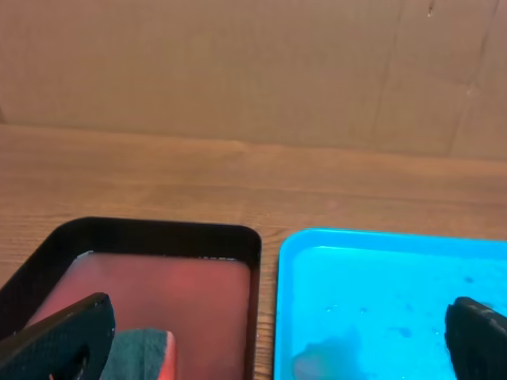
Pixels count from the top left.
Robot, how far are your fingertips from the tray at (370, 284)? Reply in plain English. It's 26.0 cm.
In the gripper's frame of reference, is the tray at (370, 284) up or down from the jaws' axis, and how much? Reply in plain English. Shift 15.6 cm down.
